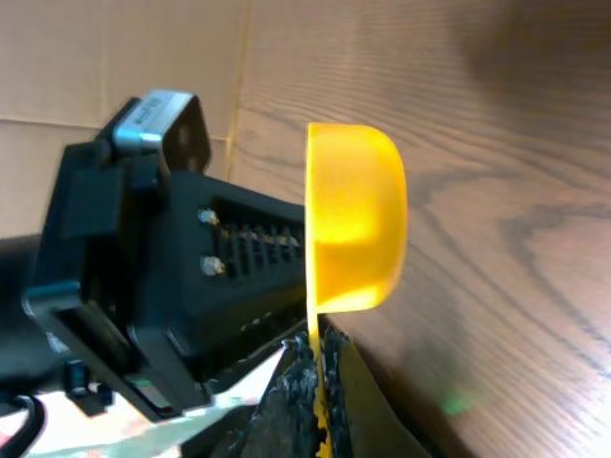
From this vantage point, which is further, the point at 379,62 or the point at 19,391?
the point at 379,62

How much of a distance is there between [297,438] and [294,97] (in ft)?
1.698

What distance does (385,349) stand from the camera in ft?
1.182

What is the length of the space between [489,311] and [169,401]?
205 mm

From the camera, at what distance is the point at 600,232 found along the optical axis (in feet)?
0.669

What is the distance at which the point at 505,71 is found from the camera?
0.253m

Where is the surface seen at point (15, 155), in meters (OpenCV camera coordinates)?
(-0.439, -0.111, 0.623)

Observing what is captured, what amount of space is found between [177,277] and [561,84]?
22.3cm

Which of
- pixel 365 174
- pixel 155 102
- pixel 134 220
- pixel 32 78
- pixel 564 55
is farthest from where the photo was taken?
pixel 32 78

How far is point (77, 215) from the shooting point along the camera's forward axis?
111 mm

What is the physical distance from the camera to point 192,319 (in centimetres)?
11.6

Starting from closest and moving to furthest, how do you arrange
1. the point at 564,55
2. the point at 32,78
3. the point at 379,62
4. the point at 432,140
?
the point at 564,55, the point at 432,140, the point at 379,62, the point at 32,78

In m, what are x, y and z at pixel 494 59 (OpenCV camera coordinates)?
(0.121, -0.108, 0.260)

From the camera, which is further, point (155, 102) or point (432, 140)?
point (432, 140)

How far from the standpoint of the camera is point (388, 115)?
358mm

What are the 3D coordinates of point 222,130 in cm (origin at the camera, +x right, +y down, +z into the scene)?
(-14.9, -17.7, 74.1)

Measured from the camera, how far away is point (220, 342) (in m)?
0.126

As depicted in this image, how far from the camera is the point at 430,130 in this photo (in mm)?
311

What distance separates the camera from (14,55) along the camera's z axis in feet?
1.898

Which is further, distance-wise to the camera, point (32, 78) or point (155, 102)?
point (32, 78)

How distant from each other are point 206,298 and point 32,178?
26.17 inches

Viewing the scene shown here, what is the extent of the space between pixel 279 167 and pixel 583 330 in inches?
16.98

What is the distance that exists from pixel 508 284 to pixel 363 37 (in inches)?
10.57
